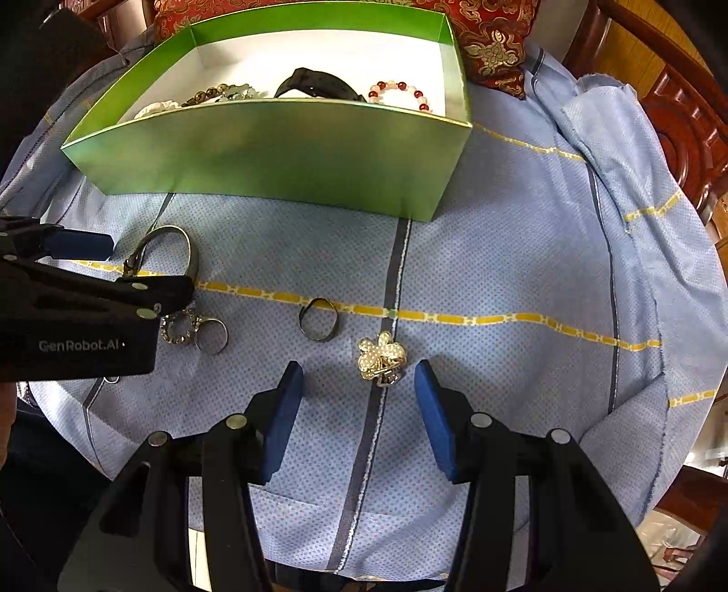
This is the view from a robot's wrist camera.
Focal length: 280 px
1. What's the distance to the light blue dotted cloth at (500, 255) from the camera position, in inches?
5.7
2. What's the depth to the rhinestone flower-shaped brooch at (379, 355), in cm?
12.3
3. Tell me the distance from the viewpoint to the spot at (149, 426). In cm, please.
10.8
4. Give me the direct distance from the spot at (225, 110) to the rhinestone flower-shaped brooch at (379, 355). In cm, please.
12.9
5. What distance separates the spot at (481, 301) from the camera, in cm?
13.7
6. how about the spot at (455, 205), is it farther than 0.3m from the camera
nope
